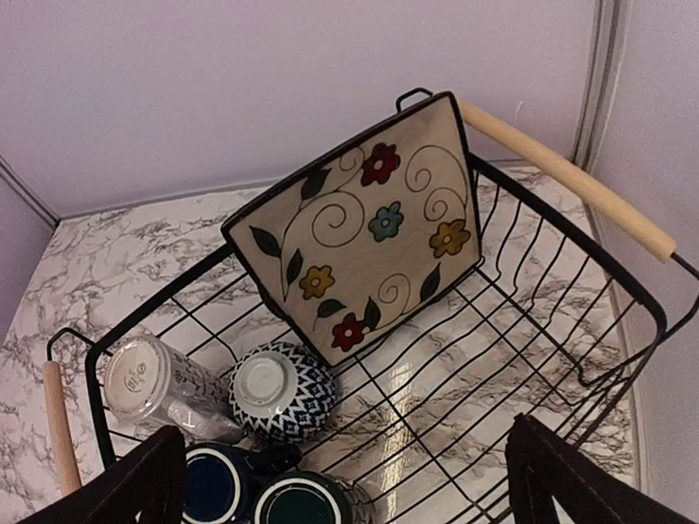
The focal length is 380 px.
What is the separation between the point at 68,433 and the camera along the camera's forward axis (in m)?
0.226

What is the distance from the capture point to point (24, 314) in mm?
622

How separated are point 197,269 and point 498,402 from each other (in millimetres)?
328

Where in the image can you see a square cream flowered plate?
[366,241]

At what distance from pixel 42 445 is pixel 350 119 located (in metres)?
0.722

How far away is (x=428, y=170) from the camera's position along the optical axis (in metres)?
0.313

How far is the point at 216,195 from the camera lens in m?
0.640

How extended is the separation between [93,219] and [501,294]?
823 mm

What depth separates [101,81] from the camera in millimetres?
479

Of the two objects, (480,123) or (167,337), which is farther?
(167,337)

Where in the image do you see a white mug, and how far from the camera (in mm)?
[164, 384], 288 mm

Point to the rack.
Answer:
[164, 304]

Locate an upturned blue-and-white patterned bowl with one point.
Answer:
[284,391]

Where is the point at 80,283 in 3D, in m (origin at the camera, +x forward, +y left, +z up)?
(0.618, 0.510, -0.047)

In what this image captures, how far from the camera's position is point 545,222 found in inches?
17.47

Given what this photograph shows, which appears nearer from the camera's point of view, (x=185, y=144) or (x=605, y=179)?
(x=605, y=179)

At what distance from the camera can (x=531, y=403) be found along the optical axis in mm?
332

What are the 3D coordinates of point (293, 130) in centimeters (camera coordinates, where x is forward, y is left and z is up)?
(54.4, 7.0, 19.4)

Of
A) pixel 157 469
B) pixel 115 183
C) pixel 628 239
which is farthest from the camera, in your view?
pixel 115 183

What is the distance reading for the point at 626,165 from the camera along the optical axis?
37.5 cm
